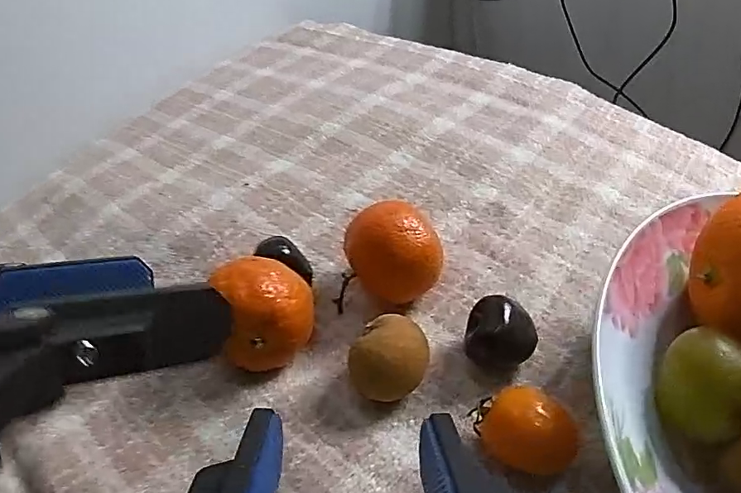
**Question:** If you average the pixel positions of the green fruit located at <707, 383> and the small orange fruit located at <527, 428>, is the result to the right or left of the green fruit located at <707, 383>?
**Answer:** left

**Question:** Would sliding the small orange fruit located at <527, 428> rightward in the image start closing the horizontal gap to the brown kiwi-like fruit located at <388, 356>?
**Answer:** no

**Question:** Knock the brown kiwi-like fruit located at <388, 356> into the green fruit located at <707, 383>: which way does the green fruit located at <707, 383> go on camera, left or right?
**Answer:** right

